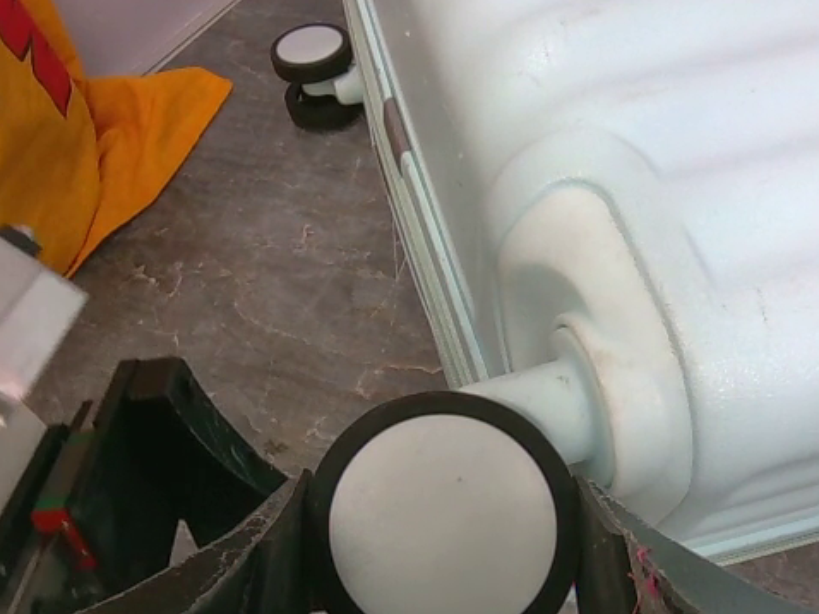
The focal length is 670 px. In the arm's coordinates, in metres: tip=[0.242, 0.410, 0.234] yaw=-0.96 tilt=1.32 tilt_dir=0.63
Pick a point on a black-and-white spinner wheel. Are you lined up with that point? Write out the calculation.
Black-and-white spinner wheel: pixel (444, 541)
Spot straight below the gripper: (447, 496)
Error right in the image ≈ 0.000 m
Error up in the image ≈ -0.015 m
Image right, in the arm's axes = (cos(yaw), sin(yaw)) = (cos(-0.96), sin(-0.96)) = (0.574, -0.819)
Image up, in the arm's axes = (-sin(yaw), cos(yaw)) = (0.819, 0.574)
Move = error right · image right + error up · image up = 0.000 · (0.574, -0.819) + (-0.015) · (0.819, 0.574) = (-0.012, -0.009) m
Goal = tip + move = (0.242, 0.410) + (-0.012, -0.009) = (0.230, 0.401) m
Distance to move = √((-0.012)² + (-0.009)²) = 0.015 m
Lined up (within 0.02 m)? 0.015 < 0.02, so yes
